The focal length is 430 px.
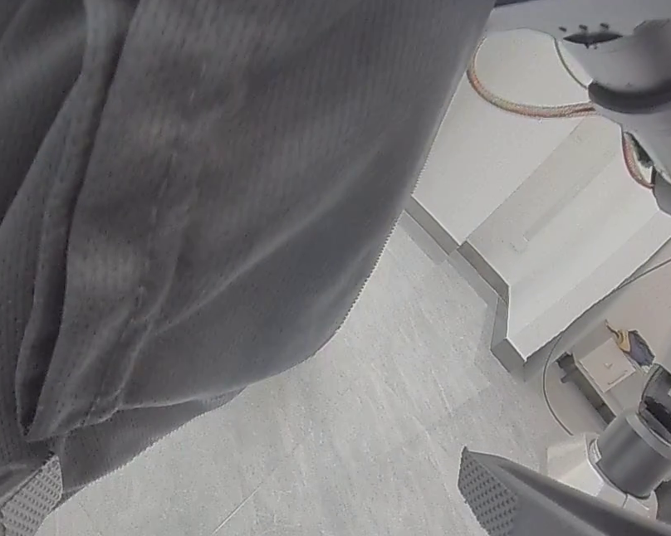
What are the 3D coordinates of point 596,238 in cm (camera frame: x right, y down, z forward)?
(131.0, -13.1, 204.4)

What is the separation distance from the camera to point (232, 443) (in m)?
0.686

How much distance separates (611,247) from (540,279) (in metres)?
0.501

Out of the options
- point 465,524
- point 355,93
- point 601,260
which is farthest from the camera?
point 601,260

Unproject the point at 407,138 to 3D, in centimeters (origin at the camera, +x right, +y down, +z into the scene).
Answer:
(1.6, -2.7, 9.0)

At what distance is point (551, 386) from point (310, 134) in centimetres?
252.4

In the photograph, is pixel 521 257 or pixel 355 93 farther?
pixel 521 257

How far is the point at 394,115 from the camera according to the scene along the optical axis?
8.3 centimetres

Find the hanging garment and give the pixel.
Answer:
(168, 87)

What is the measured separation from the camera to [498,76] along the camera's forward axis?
2095 millimetres

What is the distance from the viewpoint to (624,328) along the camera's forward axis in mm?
2297

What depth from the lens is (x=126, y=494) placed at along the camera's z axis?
1.646ft

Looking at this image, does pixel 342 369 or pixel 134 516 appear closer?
pixel 134 516

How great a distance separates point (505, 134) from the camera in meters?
2.263

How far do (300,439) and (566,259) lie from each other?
1.925 meters

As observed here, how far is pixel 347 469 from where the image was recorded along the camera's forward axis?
2.740 ft

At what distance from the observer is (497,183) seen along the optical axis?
7.809 feet

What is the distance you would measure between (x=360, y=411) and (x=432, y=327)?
0.709 metres
